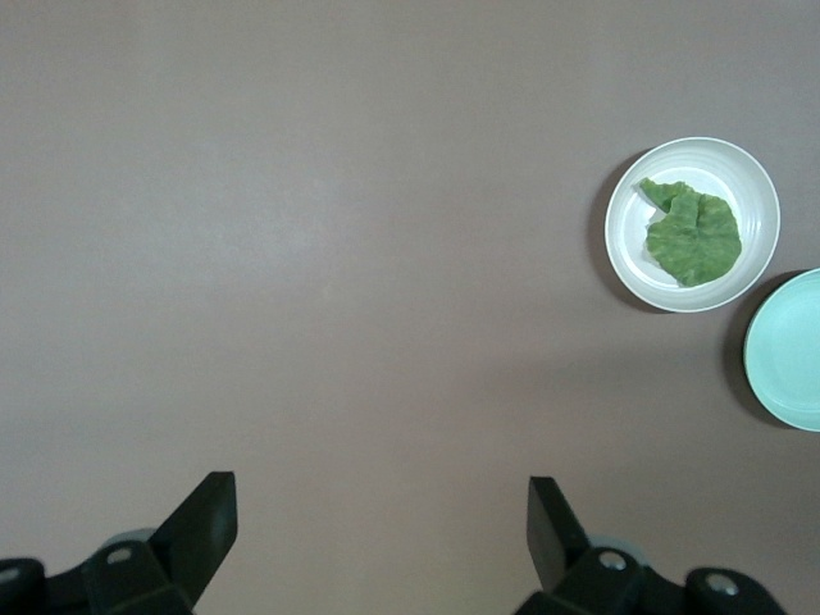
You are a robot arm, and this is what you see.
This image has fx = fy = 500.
To tow the lettuce closer to the centre of the photo, which side of it should the rope be tied to, left or right?
Answer:
left
Turning the photo upside down by spinning it 180 degrees, on which side would the lettuce appear, left or right?
Answer:
left
